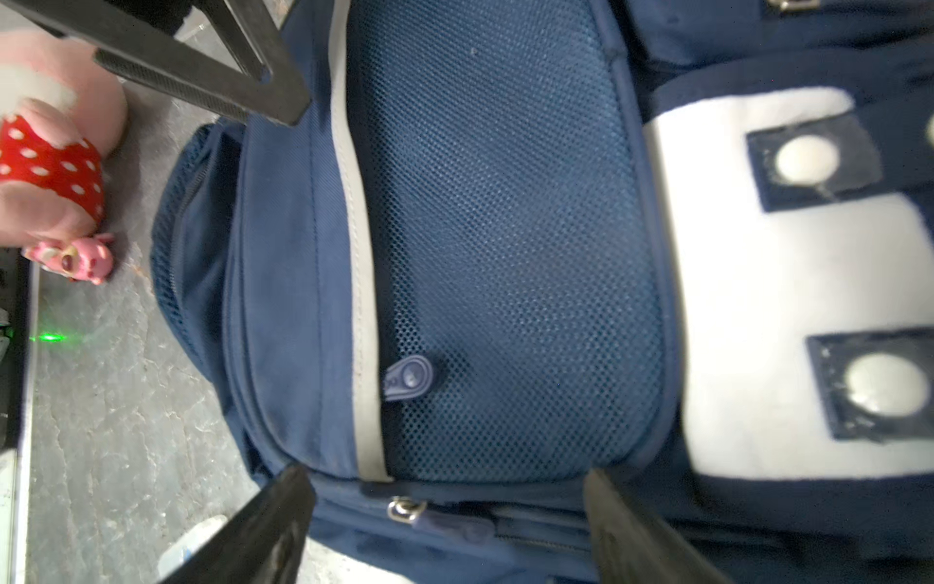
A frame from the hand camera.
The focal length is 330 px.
Since the plush toy at column 63, row 100 won't move, the bag at column 497, row 266 must go to the left in the image to meet it.
Pushing the plush toy at column 63, row 100 to the bag at column 497, row 266 moves it, in depth from the camera, closer
Considering only the image's vertical axis, the way the plush toy at column 63, row 100 lies from the bag at column 497, row 266 is up.
